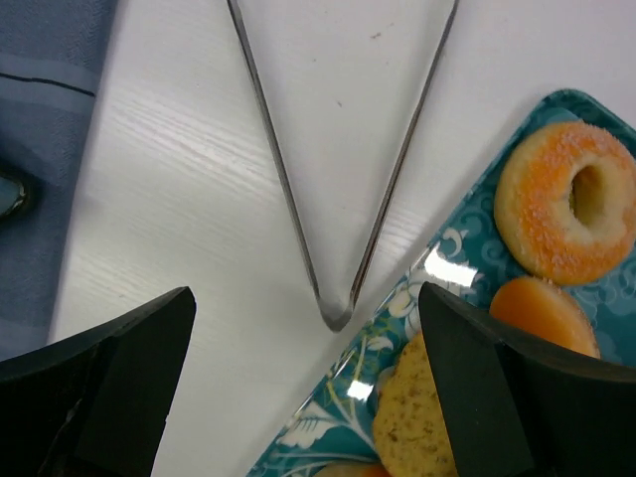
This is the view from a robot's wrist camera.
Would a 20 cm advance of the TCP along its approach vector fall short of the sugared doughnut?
no
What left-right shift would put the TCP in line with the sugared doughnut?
From here, 15.2 cm right.
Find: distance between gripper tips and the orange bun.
About 14.8 cm from the orange bun.
